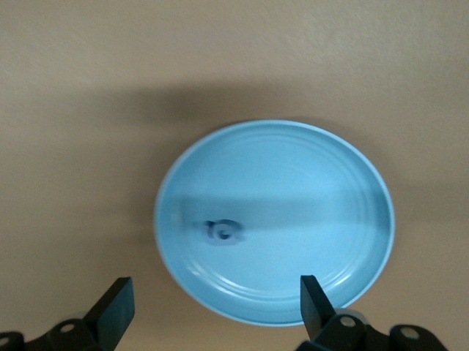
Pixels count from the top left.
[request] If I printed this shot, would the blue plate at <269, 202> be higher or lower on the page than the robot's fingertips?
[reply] higher
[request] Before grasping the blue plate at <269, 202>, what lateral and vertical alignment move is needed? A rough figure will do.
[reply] 4 centimetres right; 3 centimetres up
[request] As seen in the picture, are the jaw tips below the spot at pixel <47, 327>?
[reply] no
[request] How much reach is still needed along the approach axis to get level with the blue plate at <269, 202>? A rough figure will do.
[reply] roughly 9 centimetres
